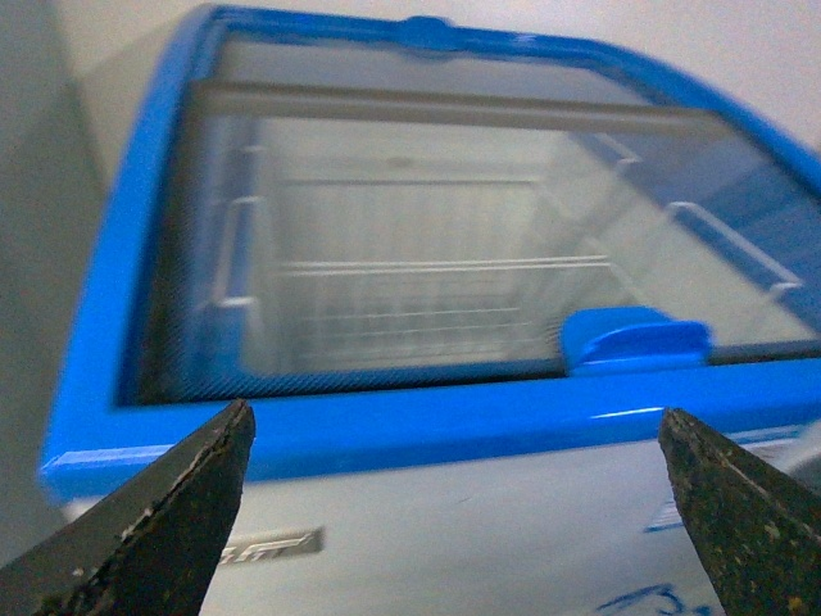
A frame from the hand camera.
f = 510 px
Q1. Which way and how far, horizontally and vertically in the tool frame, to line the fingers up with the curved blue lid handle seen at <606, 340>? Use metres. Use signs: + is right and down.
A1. (0.088, 0.068)

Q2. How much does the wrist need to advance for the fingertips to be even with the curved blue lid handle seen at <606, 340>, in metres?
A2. 0.135

